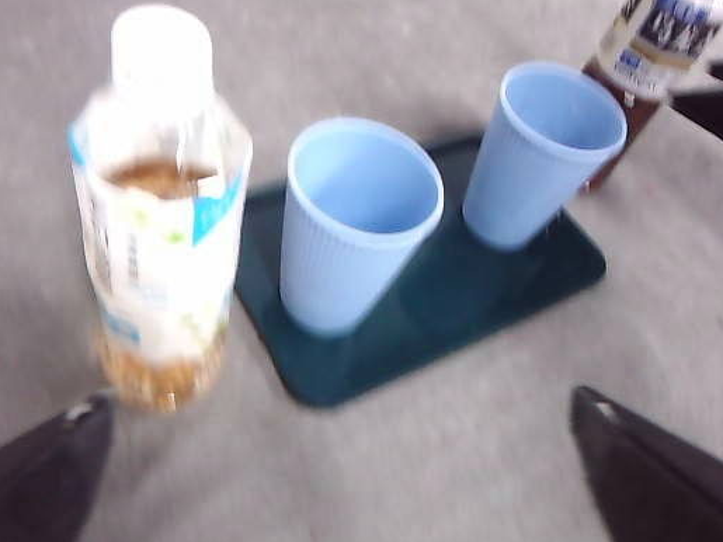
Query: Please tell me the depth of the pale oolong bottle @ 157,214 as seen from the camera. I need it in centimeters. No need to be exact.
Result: ~21cm
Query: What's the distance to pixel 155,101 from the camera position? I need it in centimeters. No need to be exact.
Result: ~20cm
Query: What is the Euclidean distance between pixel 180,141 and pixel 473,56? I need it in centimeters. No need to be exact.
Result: ~45cm
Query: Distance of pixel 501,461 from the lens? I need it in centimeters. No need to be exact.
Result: ~37cm
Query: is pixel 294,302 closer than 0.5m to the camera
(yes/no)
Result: yes
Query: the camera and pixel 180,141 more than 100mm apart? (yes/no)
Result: yes
